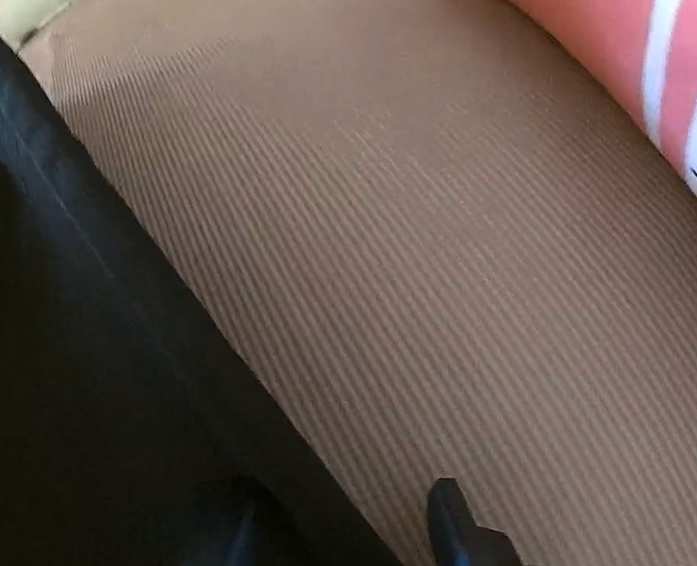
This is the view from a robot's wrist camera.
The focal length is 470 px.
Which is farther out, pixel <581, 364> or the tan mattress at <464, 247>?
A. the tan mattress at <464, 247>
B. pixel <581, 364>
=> A. the tan mattress at <464, 247>
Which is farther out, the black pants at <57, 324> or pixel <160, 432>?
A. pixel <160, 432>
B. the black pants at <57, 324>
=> B. the black pants at <57, 324>
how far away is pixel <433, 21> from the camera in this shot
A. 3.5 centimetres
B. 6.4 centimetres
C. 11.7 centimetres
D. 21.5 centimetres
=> D. 21.5 centimetres
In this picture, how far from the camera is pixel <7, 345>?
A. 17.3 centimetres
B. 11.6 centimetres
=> A. 17.3 centimetres
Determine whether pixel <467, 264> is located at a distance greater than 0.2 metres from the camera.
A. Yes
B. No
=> B. No
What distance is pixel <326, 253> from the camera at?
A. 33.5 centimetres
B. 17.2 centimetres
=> B. 17.2 centimetres
